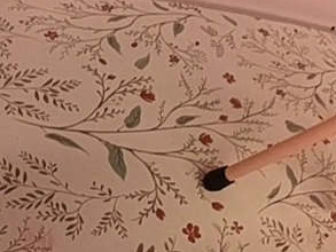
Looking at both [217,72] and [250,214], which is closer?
[250,214]

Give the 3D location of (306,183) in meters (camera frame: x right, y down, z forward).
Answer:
(0.152, 0.062, 0.406)

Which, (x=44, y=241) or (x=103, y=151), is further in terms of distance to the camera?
(x=103, y=151)

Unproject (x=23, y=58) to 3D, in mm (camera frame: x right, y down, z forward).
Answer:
(-147, -69, 377)

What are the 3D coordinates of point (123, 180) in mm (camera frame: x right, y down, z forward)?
(-39, 47, 333)

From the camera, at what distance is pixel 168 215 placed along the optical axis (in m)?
0.326

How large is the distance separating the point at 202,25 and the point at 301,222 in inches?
11.39

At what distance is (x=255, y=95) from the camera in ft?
1.525

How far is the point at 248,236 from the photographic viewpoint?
34.1cm

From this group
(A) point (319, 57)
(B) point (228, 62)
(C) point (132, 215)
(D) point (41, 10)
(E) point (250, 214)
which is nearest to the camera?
(C) point (132, 215)

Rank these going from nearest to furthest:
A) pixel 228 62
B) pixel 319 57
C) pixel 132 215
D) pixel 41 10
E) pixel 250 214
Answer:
pixel 132 215, pixel 250 214, pixel 41 10, pixel 228 62, pixel 319 57

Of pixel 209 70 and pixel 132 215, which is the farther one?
pixel 209 70

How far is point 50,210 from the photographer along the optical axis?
29.4 centimetres

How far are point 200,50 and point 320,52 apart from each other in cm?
23.9

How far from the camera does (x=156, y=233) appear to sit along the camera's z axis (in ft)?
1.028

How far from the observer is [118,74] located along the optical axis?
0.407 m

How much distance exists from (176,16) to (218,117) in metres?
0.170

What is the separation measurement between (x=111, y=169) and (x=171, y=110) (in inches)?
3.90

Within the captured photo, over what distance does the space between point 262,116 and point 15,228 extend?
297 mm

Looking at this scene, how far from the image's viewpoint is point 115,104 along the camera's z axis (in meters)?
0.382

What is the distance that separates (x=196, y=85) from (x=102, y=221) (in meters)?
0.202

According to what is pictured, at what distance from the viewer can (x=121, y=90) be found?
39.5 centimetres

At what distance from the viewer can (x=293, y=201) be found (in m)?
0.385
